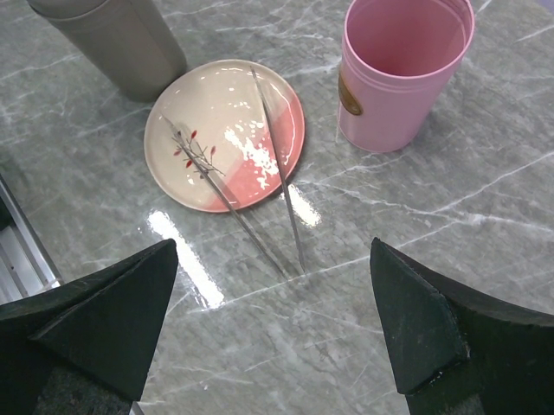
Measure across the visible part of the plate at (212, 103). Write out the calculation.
True size ≈ 20.9 cm
Edges: (153, 177), (296, 95)
Size in pixels = √((296 − 153)² + (177 − 95)²) = 165 px
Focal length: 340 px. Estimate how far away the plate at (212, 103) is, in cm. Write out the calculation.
Distance from the camera = focal length × true size / size in pixels = 340 × 20.9 / 165 = 43.1 cm
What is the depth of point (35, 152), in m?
0.48
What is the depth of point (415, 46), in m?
0.34
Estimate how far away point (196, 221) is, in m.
0.42
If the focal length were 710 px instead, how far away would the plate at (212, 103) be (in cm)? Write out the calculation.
Distance from the camera = focal length × true size / size in pixels = 710 × 20.9 / 165 = 89.9 cm
